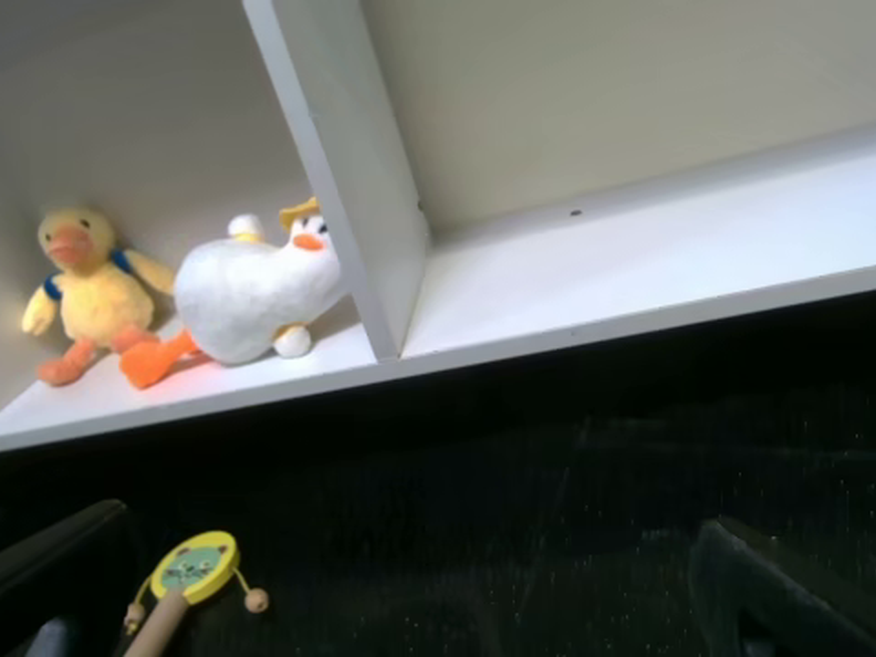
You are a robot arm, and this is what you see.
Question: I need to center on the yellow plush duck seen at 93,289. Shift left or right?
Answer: Left

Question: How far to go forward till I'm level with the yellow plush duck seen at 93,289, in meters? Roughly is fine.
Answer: 0.33m

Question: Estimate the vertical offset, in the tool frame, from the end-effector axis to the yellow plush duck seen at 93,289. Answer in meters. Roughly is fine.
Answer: 0.11m down

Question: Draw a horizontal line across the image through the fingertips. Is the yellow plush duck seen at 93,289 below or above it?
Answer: Above

